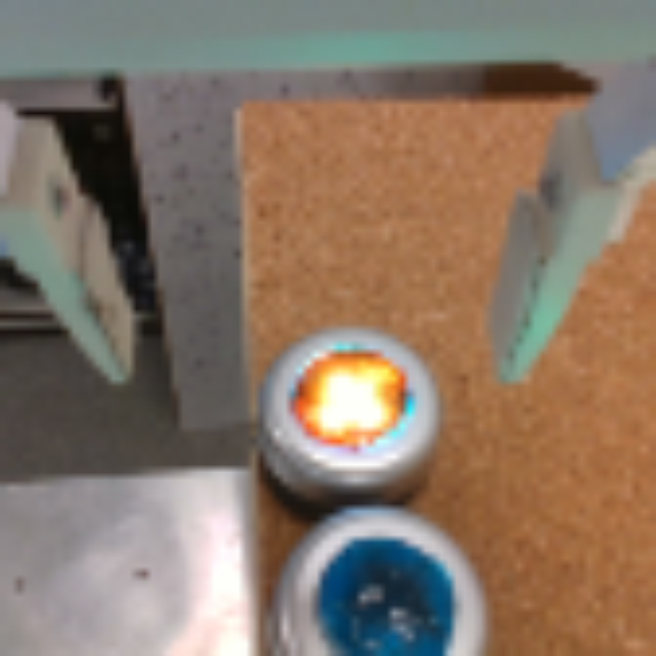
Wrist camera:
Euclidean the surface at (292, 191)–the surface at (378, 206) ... 4.3 cm
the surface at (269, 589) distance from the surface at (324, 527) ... 4.3 cm
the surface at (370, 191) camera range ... 40.8 cm
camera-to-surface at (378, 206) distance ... 40.3 cm
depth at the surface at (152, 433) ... 177.5 cm
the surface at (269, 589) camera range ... 29.4 cm
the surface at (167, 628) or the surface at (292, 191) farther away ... the surface at (167, 628)
